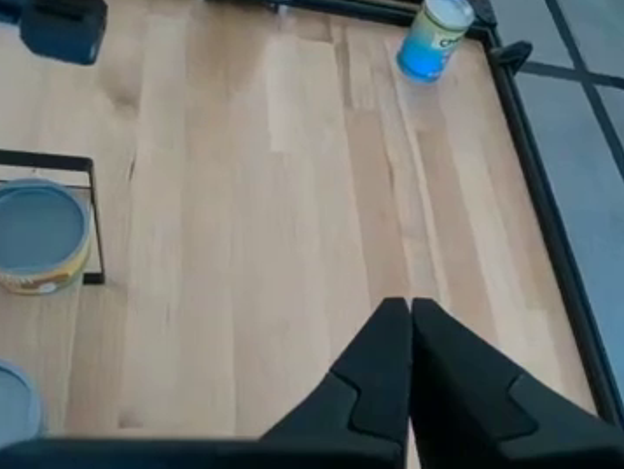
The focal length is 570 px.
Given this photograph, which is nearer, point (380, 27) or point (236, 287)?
point (236, 287)

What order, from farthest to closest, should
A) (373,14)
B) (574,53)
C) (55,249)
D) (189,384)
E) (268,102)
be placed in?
(574,53) > (373,14) > (268,102) > (189,384) > (55,249)

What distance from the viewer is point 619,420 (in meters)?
0.573

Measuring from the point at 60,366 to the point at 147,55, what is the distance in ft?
1.424

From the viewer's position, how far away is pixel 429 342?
0.085 meters

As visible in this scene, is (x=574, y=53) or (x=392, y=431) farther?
(x=574, y=53)

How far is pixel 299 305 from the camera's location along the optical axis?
1.837ft

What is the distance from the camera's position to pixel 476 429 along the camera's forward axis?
63 millimetres

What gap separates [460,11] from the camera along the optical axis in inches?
27.95

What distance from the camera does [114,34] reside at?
0.666m

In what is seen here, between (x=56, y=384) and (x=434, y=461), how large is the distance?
303 mm

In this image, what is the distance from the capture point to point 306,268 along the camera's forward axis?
0.582 metres

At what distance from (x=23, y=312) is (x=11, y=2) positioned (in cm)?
17.5

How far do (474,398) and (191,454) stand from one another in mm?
42

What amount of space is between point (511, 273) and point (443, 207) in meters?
0.111

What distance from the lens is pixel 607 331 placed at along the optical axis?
178.2 centimetres

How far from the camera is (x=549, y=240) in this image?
2.237ft

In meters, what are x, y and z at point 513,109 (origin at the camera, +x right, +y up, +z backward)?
(0.281, 0.174, -0.775)

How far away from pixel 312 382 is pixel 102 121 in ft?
1.130

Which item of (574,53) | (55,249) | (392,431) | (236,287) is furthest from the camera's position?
(574,53)

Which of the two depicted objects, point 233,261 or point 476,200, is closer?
point 233,261

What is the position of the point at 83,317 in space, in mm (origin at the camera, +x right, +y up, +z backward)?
(-197, -72, -500)

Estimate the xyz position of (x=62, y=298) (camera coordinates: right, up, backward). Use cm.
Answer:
(-15.4, -4.0, -35.9)
